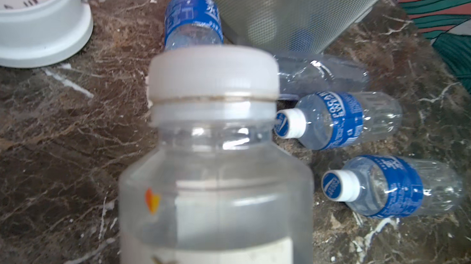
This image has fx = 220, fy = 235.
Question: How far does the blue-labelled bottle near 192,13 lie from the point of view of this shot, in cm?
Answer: Its depth is about 21.6 centimetres.

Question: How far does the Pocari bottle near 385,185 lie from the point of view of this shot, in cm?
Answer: Its depth is about 21.2 centimetres.

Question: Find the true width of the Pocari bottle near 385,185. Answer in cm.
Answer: My estimate is 5.9 centimetres.

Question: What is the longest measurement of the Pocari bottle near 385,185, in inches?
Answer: Best guess, 6.4 inches.

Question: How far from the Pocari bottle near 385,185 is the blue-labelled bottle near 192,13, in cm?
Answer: Estimated: 24.8 centimetres.

